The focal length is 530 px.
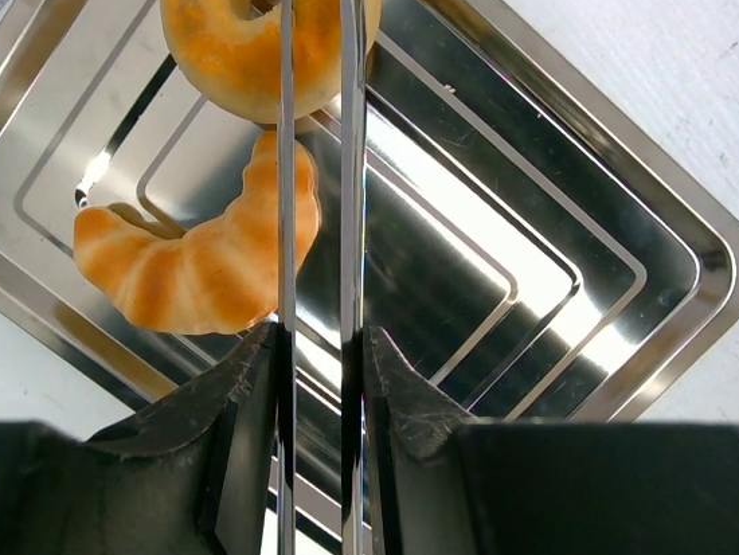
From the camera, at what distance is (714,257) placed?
260 millimetres

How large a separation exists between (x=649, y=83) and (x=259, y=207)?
0.187 meters

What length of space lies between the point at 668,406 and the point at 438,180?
0.170 metres

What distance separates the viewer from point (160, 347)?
0.266 metres

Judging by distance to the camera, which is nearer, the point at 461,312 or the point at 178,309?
the point at 178,309

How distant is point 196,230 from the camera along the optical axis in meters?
0.224

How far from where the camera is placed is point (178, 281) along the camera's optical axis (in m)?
0.219

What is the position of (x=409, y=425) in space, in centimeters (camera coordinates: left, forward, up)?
(-0.6, 8.0, -2.2)

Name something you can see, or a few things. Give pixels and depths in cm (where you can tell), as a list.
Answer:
- ring-shaped bread (223,32)
- metal tray (646,261): 26.3 cm

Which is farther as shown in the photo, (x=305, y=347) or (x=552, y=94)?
(x=305, y=347)

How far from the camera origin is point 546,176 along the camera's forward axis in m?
0.253

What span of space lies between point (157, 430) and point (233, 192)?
7.45 inches

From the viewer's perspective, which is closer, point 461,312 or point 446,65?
point 446,65

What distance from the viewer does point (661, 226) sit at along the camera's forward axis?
25.9 cm

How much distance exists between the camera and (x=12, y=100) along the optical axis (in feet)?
0.783

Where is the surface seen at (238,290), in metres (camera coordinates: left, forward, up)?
(0.055, 0.220, -0.006)

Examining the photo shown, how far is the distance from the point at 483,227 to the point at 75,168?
0.653 feet

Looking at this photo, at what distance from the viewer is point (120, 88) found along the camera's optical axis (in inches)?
9.45
